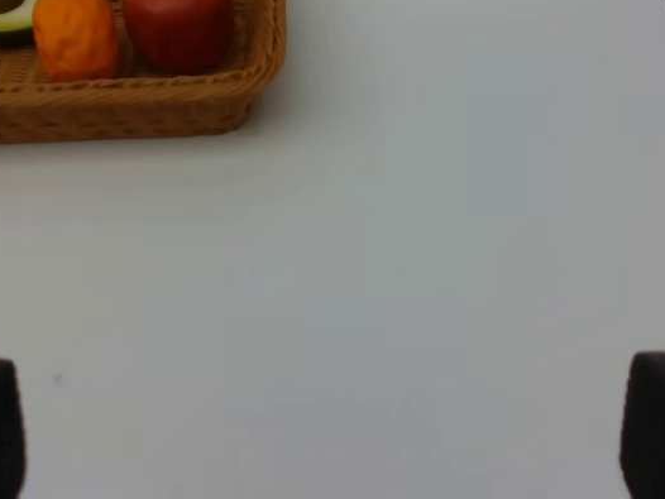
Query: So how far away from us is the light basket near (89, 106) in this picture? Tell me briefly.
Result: Roughly 50.4 cm from the viewpoint.
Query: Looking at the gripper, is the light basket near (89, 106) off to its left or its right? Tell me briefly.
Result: From what I can see, left.
